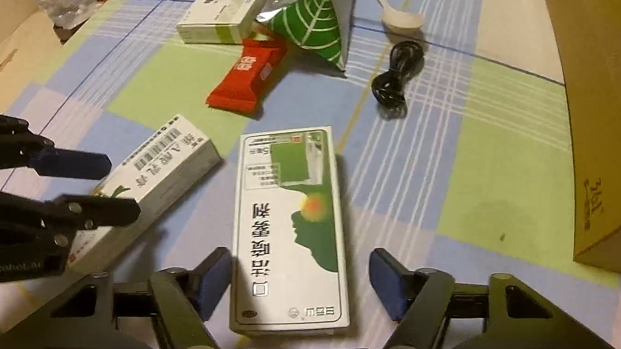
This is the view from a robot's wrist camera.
Width-wise, the box at pixel (287,251) comes in at 5.2 centimetres.
The spoon at pixel (398,20) sits 26.2 centimetres from the camera.
Measured from the camera, the box at pixel (287,251) is 15.6 centimetres away.
